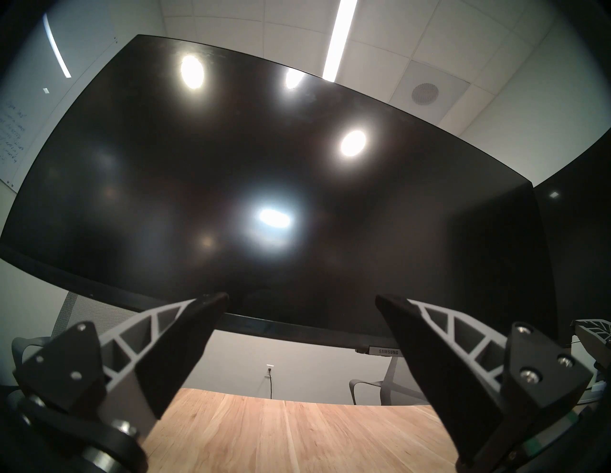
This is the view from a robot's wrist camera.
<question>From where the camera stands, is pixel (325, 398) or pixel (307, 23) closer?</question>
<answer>pixel (307, 23)</answer>
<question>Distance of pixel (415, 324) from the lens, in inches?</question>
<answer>3.2 in</answer>
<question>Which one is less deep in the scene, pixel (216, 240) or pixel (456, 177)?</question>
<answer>pixel (216, 240)</answer>
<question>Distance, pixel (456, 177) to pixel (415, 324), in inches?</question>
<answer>13.3 in</answer>
